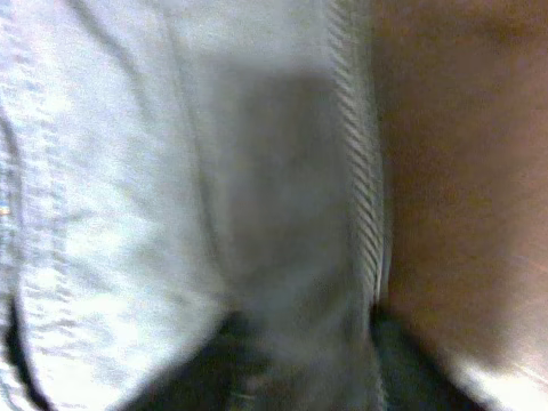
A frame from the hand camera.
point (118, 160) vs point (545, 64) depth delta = 5 cm
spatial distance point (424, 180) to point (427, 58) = 3 cm
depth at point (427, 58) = 9 cm
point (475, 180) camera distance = 8 cm
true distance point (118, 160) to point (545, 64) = 12 cm
